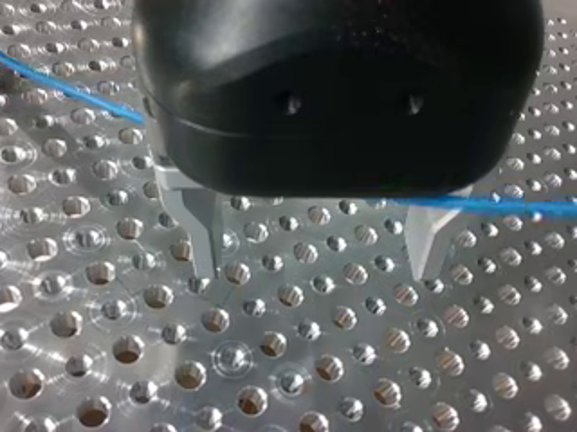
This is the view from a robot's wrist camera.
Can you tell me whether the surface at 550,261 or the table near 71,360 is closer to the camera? the table near 71,360
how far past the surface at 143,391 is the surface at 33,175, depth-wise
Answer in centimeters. 3.4 cm
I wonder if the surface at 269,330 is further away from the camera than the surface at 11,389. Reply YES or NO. YES
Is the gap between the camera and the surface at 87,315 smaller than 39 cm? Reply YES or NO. YES
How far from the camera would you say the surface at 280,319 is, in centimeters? 18.3 cm
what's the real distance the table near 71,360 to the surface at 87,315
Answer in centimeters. 1.5 cm
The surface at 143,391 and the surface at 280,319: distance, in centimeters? 5.0 cm
